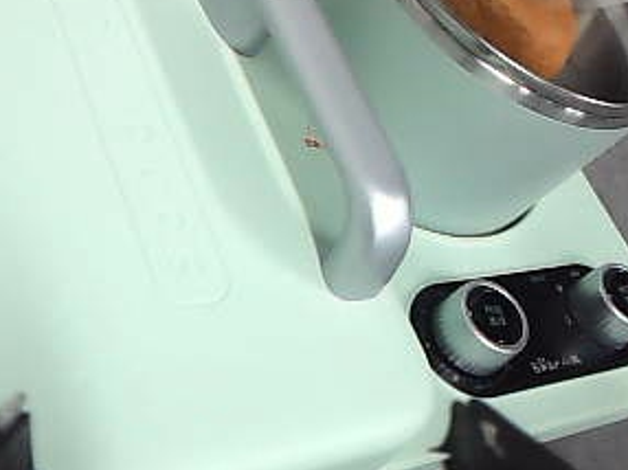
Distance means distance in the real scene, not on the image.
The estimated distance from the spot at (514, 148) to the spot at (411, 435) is 12.3 cm.
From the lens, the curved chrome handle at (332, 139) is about 33.4 cm away.
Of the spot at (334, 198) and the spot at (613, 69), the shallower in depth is the spot at (334, 198).
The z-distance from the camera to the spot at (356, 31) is 38.9 cm.
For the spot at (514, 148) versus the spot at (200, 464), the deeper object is the spot at (514, 148).
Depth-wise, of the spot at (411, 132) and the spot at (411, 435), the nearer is the spot at (411, 435).
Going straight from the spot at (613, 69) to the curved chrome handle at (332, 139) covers 17.8 cm.
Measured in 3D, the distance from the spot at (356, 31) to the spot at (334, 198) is 7.9 cm.
